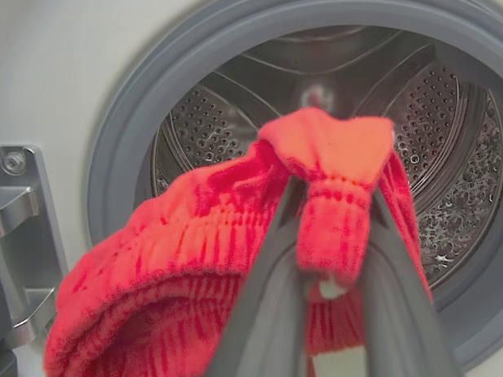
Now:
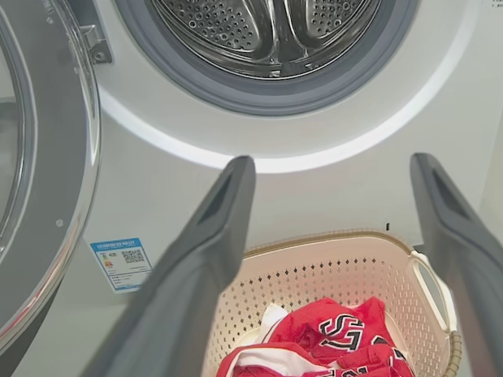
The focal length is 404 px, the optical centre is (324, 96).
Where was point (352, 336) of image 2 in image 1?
out of view
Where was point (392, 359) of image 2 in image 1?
out of view
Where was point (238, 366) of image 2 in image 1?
out of view
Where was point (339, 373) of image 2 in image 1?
out of view
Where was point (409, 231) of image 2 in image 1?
out of view
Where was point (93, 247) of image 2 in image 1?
out of view
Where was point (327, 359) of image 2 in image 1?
out of view
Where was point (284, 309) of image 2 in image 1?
out of view
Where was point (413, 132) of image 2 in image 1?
out of view
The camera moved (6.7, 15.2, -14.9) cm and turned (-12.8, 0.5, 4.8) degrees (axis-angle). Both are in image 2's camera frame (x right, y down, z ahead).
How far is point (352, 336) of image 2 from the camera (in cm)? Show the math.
In image 1: out of view, so can't triangulate
Depth by eye ≈ 45.3 cm
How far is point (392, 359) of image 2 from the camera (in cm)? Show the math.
In image 1: out of view, so can't triangulate
Depth by eye ≈ 43.0 cm
